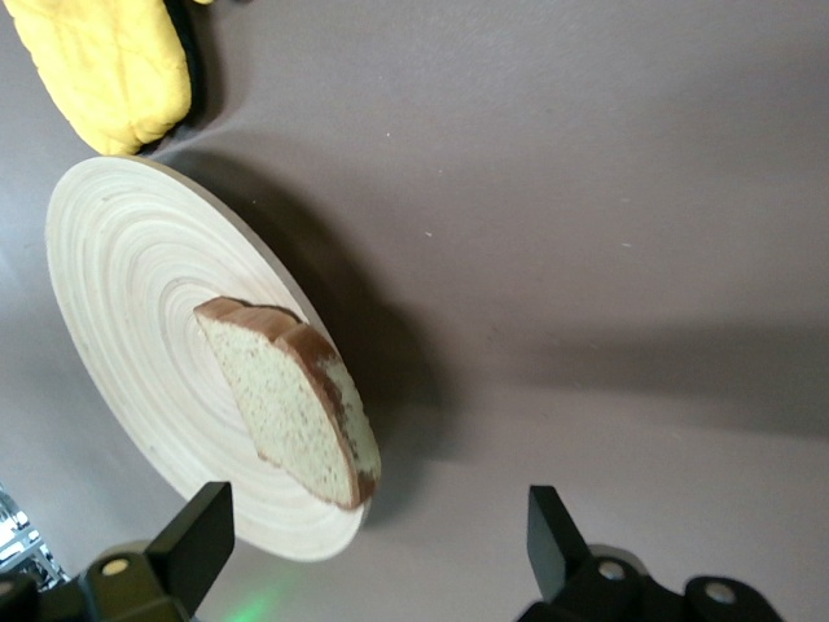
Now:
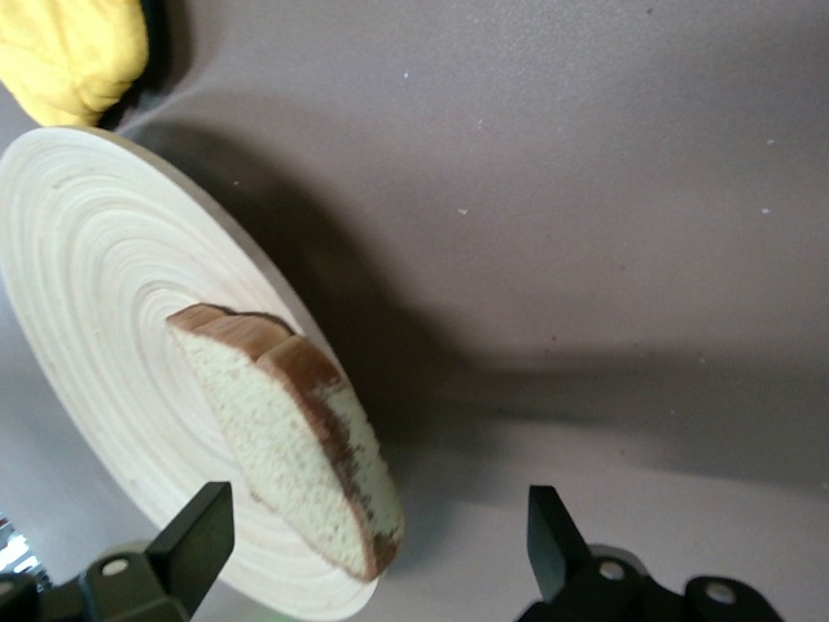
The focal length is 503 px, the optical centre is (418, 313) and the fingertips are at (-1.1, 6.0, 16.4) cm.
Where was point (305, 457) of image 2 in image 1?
[308, 414]
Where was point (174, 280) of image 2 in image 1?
[199, 277]
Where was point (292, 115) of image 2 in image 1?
[301, 154]
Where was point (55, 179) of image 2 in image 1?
[104, 194]
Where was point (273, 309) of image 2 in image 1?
[284, 302]
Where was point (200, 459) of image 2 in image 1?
[212, 428]
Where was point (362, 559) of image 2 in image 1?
[349, 491]
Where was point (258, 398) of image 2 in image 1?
[272, 370]
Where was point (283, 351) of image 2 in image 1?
[293, 334]
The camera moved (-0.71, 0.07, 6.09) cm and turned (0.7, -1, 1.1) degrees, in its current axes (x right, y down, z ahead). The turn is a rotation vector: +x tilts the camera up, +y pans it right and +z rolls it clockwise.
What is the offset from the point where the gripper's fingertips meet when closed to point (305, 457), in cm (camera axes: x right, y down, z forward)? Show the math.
In image 1: (308, 414)
Lens distortion: small
Corrected for the turn = (308, 414) rotated by (-0.7, 1, -1.1) degrees = (319, 422)
Disparity in y = 422 - 457 = -35 px
Pixels from centre = 422 - 313 = 109 px
Depth = (focal length × move down - pixels from centre × move ahead) / disparity = (503 × 0.07 - 109 × 6.09) / (-35) = (35.21 - 663.81) / (-35) = -628.6 / (-35) = 18.0 cm
Right of the camera = (x - centre x) × depth / focal length = (305 - 418) × 18.0 / 503 = -4.0 cm
Down from the camera = (y - centre y) × depth / focal length = (457 - 313) × 18.0 / 503 = 5.2 cm
From the fingertips = (right, down, depth) - fingertips = (-4.0, 5.2, 18.0) - (-1.1, 6.0, 16.4) = (-2.9, -0.8, 1.6) cm
If I closed now, would that point be between the fingertips? no
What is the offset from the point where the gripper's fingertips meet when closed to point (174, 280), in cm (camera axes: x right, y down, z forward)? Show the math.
In image 1: (199, 277)
Lens distortion: small
Corrected for the turn = (199, 277) rotated by (-0.7, 1, -1.1) degrees = (209, 288)
Disparity in x = 209 - 174 = 35 px
Pixels from centre = 209 - 418 = -209 px
Depth = (focal length × move right - pixels from centre × move ahead) / disparity = (503 × (-0.71) - (-209) × 6.09) / 35 = (-357.13 - (-1272.81)) / 35 = 915.68 / 35 = 26.2 cm
Right of the camera = (x - centre x) × depth / focal length = (174 - 418) × 26.2 / 503 = -12.7 cm
Down from the camera = (y - centre y) × depth / focal length = (280 - 313) × 26.2 / 503 = -1.7 cm
From the fingertips = (right, down, depth) - fingertips = (-12.7, -1.7, 26.2) - (-1.1, 6.0, 16.4) = (-11.6, -7.7, 9.8) cm
If I closed now, would that point be between the fingertips? no
